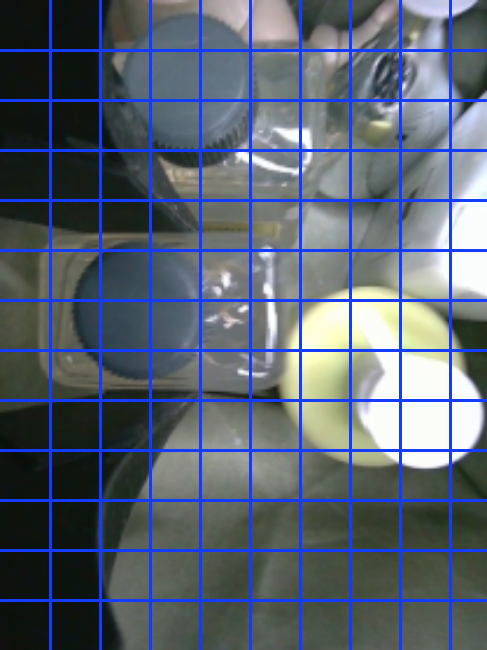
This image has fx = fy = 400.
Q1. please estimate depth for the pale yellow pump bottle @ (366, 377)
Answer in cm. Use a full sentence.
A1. The pale yellow pump bottle @ (366, 377) lies at roughly 12.6 centimeters from the camera.

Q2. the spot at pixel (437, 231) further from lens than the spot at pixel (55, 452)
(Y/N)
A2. Y

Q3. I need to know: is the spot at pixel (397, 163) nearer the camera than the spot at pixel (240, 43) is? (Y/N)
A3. N

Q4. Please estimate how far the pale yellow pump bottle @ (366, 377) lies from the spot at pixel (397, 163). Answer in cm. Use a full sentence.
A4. Between the pale yellow pump bottle @ (366, 377) and the spot at pixel (397, 163), the distance is 12.2 centimeters.

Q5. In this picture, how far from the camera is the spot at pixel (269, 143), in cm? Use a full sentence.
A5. The picture puts the spot at pixel (269, 143) at a depth of 11.3 centimeters.

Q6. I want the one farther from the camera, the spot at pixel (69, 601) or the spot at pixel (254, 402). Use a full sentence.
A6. Of the spot at pixel (69, 601) and the spot at pixel (254, 402), the one farther from the camera is the spot at pixel (254, 402).

